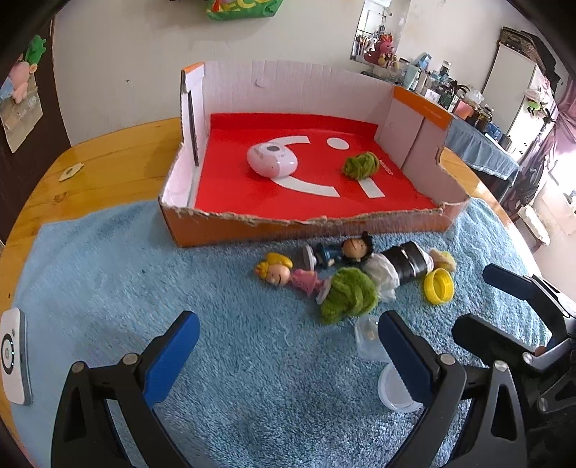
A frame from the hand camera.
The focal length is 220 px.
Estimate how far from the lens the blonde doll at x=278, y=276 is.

0.138 metres.

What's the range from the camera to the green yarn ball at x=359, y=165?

0.218 metres.

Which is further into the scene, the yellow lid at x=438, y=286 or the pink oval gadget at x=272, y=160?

The pink oval gadget.

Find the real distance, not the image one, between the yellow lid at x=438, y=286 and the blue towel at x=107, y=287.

0.271 metres.

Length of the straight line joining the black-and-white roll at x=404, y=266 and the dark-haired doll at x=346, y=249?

0.046 metres.

